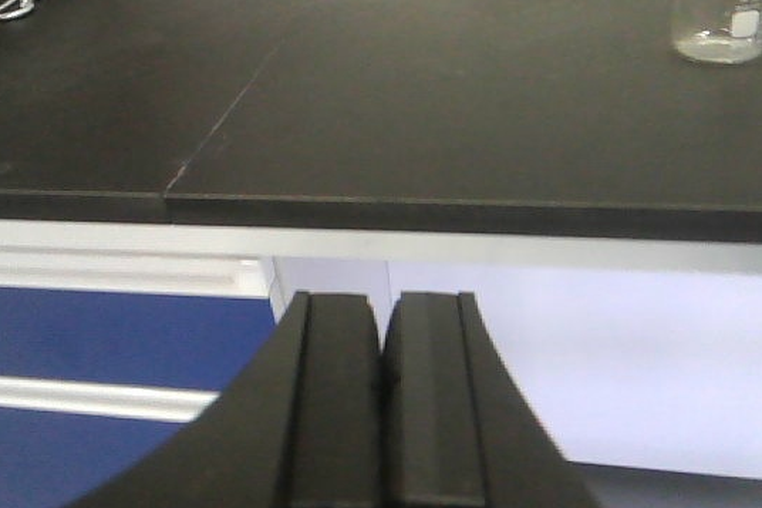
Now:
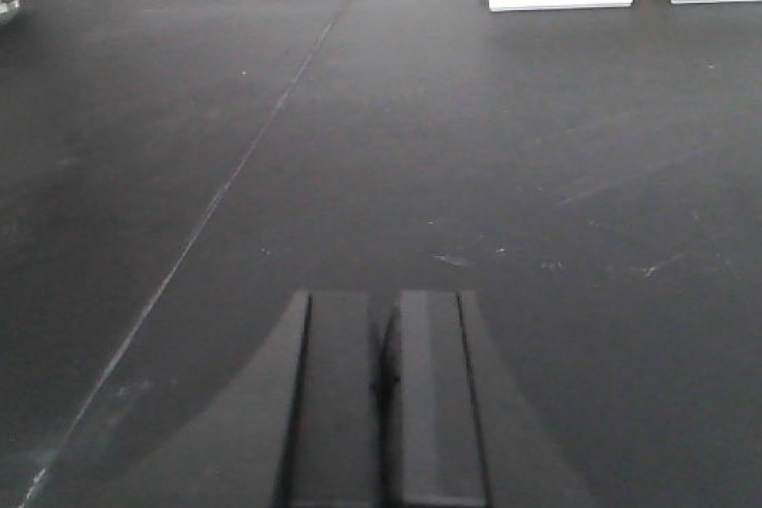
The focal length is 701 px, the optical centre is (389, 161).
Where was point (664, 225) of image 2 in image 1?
[561, 56]
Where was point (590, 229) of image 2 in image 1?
[514, 60]
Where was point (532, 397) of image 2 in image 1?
[462, 126]
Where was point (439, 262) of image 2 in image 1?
[415, 78]
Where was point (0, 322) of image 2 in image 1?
[137, 112]
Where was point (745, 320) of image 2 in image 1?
[595, 93]
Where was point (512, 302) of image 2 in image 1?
[458, 92]
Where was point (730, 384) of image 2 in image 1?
[576, 117]
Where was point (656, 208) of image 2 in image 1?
[558, 49]
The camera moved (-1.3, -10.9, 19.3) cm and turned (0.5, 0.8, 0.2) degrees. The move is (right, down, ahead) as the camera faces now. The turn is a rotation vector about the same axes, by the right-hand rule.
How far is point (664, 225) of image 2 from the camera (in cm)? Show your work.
Match in image 1: (561, 56)
Lens distortion: small
Corrected for the turn = (561, 56) rotated by (-0.5, -0.8, -0.2) degrees = (550, 62)
Parallax in y = 62 - 225 = -163 px
Pixels from centre = 62 - 161 = -99 px
Depth = (focal length * move down - pixels from centre * move ahead) / parallax = (701 * (-10.9) - (-99) * 19.3) / (-163) = (-7640.9 - (-1910.7)) / (-163) = -5730.2 / (-163) = 35.2 cm
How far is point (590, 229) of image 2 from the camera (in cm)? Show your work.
Match in image 1: (514, 60)
Lens distortion: small
Corrected for the turn = (514, 60) rotated by (-0.5, -0.8, -0.2) degrees = (503, 66)
Parallax in y = 66 - 229 = -163 px
Pixels from centre = 66 - 161 = -95 px
Depth = (focal length * move down - pixels from centre * move ahead) / parallax = (701 * (-10.9) - (-95) * 19.3) / (-163) = (-7640.9 - (-1833.5)) / (-163) = -5807.4 / (-163) = 35.6 cm
